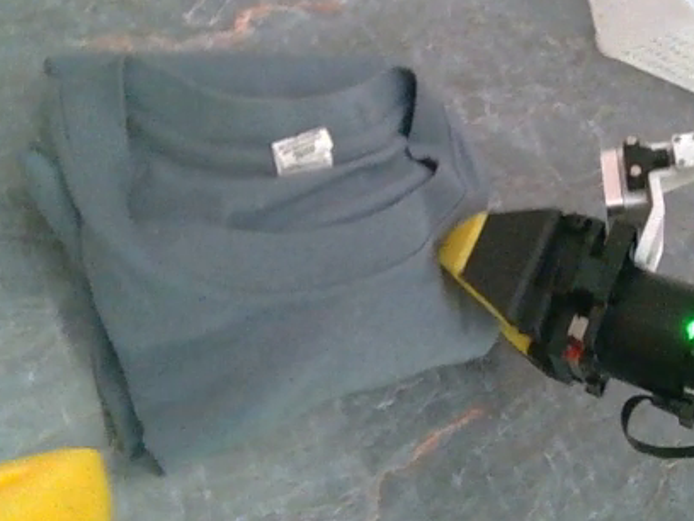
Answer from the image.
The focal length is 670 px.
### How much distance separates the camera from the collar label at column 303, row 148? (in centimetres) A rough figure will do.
Close to 32cm.

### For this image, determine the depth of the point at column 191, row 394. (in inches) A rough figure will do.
Looks like 11in.

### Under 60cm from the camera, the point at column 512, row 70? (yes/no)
Yes.

